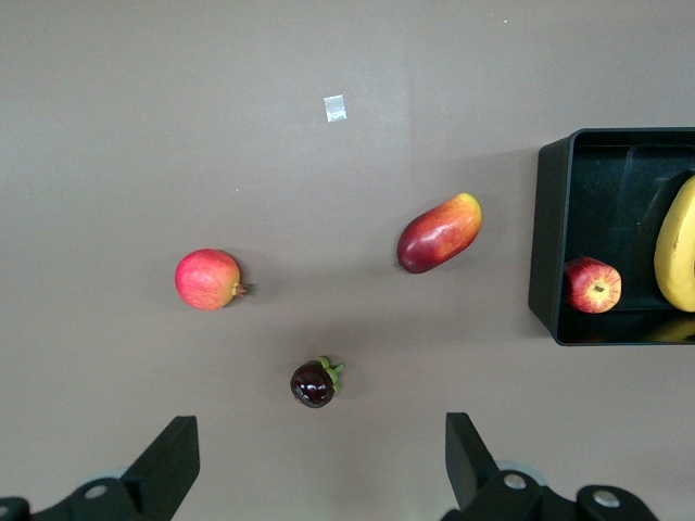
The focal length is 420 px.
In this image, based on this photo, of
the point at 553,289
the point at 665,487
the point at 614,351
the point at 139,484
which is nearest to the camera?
the point at 139,484

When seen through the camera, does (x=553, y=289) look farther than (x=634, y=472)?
No

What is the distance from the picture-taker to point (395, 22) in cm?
50.1

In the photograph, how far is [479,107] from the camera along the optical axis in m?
0.520

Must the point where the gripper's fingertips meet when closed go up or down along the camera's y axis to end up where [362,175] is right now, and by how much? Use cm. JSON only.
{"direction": "up", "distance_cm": 17.7}

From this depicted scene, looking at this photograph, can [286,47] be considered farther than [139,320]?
No

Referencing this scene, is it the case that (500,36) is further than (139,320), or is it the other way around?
(139,320)

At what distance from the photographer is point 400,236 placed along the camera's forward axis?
1.816ft

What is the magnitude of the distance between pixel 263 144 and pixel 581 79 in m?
0.402

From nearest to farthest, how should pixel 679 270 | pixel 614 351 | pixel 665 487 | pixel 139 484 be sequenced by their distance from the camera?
1. pixel 139 484
2. pixel 679 270
3. pixel 614 351
4. pixel 665 487

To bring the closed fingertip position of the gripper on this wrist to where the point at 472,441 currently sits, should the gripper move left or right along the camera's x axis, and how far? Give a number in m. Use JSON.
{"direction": "right", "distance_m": 0.047}

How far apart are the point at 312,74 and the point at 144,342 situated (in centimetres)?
42.7

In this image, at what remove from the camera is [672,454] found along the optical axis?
2.016 ft

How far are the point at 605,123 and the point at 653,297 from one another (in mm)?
245

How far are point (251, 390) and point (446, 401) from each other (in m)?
0.280

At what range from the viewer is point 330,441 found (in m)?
0.617

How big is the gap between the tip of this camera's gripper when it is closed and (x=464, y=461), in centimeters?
6.0

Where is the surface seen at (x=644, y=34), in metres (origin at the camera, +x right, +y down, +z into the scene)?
(0.352, -0.277, 0.501)

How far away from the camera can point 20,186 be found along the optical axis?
1.793 feet

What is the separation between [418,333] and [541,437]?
246 mm

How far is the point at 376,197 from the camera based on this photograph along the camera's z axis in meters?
0.544

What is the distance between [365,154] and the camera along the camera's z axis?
1.749 feet

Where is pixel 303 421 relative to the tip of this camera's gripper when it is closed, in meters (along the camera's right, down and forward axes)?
(-0.059, 0.166, 0.447)

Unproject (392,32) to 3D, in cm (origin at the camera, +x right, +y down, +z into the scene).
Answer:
(5.0, -28.1, 50.3)

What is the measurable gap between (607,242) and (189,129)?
562 mm

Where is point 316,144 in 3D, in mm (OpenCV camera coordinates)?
(-43, -152, 531)

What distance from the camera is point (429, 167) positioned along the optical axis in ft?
1.757
